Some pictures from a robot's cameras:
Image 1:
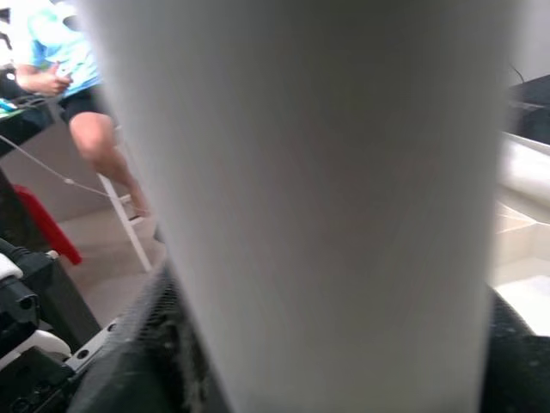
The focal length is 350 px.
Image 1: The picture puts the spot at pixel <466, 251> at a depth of 5.1 cm.
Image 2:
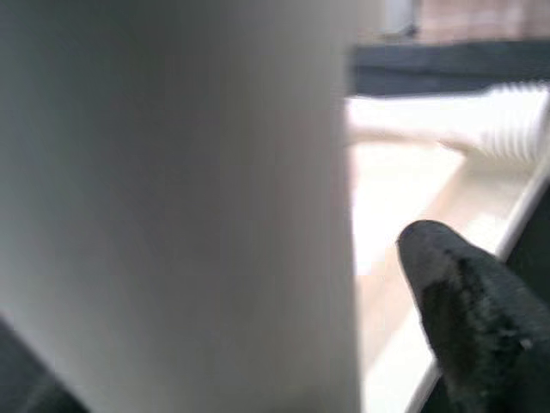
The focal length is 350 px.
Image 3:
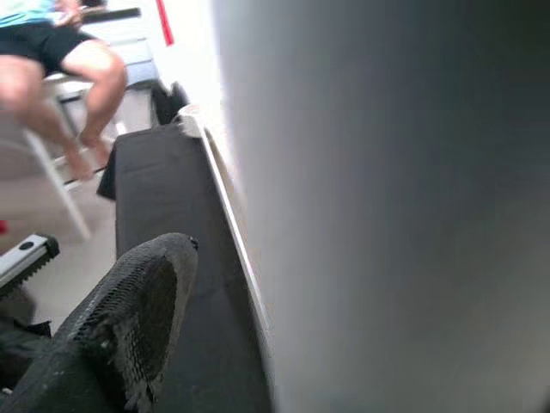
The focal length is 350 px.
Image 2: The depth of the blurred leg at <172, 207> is 4.1 cm.
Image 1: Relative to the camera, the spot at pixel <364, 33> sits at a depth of 3.9 cm.
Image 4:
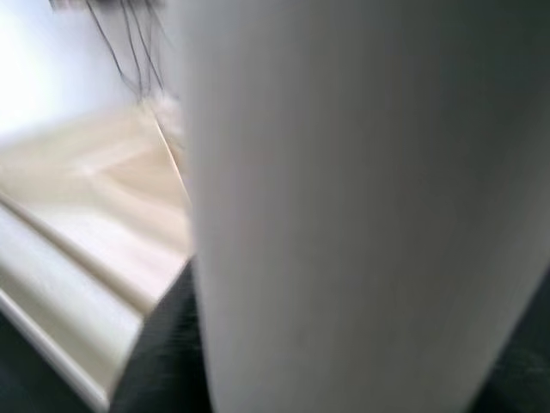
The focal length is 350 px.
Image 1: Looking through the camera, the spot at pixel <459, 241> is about 5.0 cm away.
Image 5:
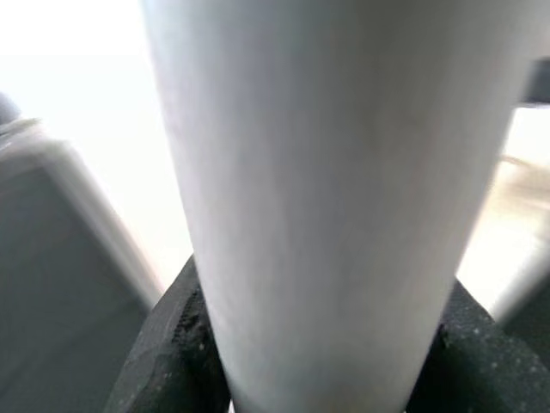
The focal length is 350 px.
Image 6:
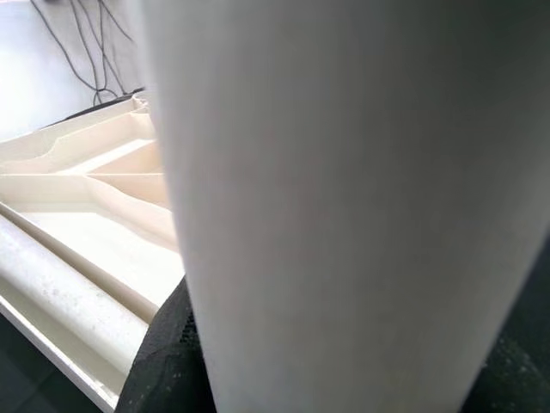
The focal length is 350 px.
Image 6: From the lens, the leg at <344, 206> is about 4.8 cm away.
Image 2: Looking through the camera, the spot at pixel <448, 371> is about 6.2 cm away.
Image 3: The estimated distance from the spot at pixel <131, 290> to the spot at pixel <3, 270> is 14.4 cm.
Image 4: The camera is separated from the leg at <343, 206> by 4.9 cm.
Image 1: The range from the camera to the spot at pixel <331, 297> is 5.2 cm.
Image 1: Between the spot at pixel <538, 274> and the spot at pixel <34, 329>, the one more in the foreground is the spot at pixel <34, 329>.
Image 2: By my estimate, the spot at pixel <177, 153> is 3.9 cm from the camera.
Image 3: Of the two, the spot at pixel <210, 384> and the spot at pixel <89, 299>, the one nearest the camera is the spot at pixel <89, 299>.
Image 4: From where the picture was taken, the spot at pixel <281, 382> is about 6.5 cm away.
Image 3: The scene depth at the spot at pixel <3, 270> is 16.6 cm.
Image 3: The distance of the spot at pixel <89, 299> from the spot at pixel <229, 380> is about 18.1 cm.
